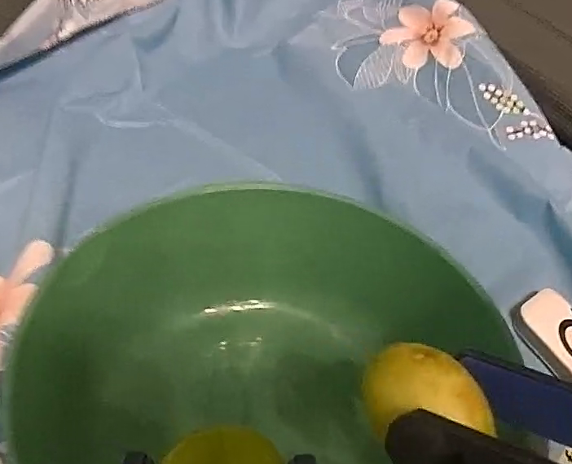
**Question:** For this image, is the surface at <153, 426> less than 40 centimeters away from the camera?
1. Yes
2. No
**Answer:** 1

**Question:** Work out how far the surface at <495, 15> is from the camera's viewpoint.
1. 221 centimeters
2. 112 centimeters
3. 434 centimeters
4. 57 centimeters
**Answer:** 4

**Question:** Checking: how far is the surface at <153, 426> from the surface at <569, 423>?
1. 10 centimeters
2. 18 centimeters
**Answer:** 2

**Question:** Is the surface at <121, 339> or the surface at <569, 423> the nearer one?
1. the surface at <121, 339>
2. the surface at <569, 423>
**Answer:** 2

